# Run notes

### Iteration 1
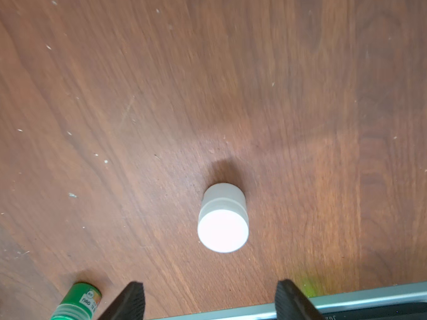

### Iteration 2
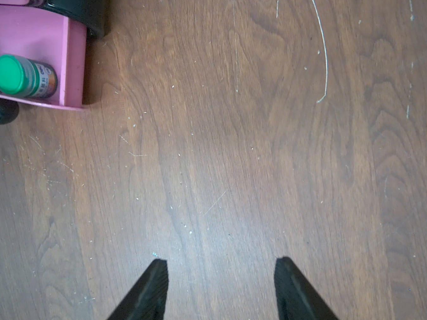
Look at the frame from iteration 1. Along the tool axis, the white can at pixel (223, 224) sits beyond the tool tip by 4.1 cm.
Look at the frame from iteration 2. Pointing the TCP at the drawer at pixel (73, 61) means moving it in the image up.
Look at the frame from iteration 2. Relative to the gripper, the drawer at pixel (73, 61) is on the left.
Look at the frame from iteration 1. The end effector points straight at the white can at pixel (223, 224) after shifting 0.5 cm to the right and 0.4 cm up.
